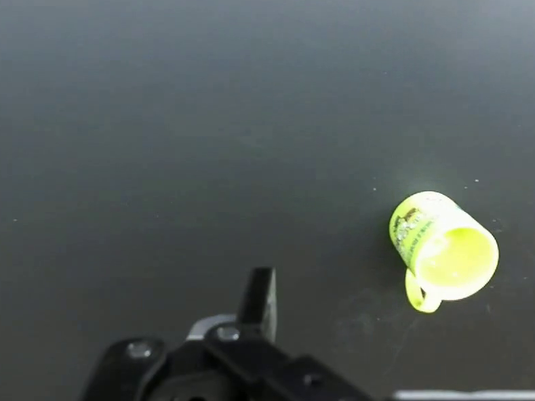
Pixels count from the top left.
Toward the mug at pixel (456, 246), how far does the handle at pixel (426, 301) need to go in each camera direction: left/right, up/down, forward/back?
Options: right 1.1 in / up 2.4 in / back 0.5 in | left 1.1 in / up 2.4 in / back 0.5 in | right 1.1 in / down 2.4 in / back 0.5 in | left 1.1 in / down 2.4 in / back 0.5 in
right 1.1 in / up 2.4 in / back 0.5 in
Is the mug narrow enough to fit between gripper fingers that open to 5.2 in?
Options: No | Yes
Yes
